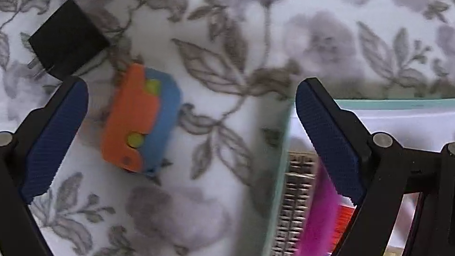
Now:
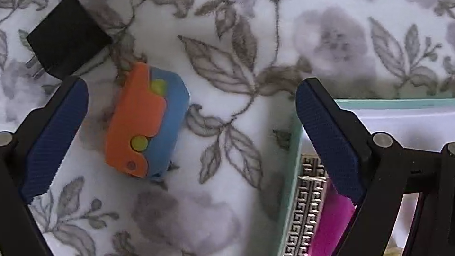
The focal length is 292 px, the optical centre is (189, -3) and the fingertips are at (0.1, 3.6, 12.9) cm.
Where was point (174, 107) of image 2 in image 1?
[167, 106]
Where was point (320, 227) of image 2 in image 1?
[308, 223]
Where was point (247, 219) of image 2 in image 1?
[238, 215]
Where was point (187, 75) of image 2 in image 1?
[180, 75]
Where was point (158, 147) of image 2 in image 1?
[153, 144]
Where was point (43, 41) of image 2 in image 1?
[44, 45]
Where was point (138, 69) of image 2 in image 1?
[134, 70]
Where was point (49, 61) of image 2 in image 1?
[50, 62]
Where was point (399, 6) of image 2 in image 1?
[388, 10]
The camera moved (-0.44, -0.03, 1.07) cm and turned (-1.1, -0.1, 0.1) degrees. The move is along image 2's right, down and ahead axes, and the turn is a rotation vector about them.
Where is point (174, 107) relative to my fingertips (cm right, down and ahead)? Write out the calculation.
In image 1: (167, 106)
Lens distortion: small
Without the rotation = (167, 106) rotated by (1.1, 0.1, -0.1) degrees = (168, 100)
Parallax in y = 100 - 107 = -7 px, too small to triangulate
Estimated depth ≈ 16.9 cm
Right of the camera ≈ -0.9 cm
Down from the camera ≈ 6.6 cm
From the fingertips = (right, down, depth) - fingertips = (-0.9, 6.6, 16.9) - (0.1, 3.6, 12.9) = (-1.0, 3.0, 4.0) cm
Would closing now pinch that exact spot? no
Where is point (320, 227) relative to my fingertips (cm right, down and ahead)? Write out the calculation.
In image 1: (308, 223)
Lens distortion: too large to triangulate
Estimated depth ≈ 11.7 cm
Right of the camera ≈ 7.6 cm
Down from the camera ≈ 13.3 cm
From the fingertips = (right, down, depth) - fingertips = (7.6, 13.3, 11.7) - (0.1, 3.6, 12.9) = (7.5, 9.7, -1.2) cm
Would closing now pinch that exact spot? no
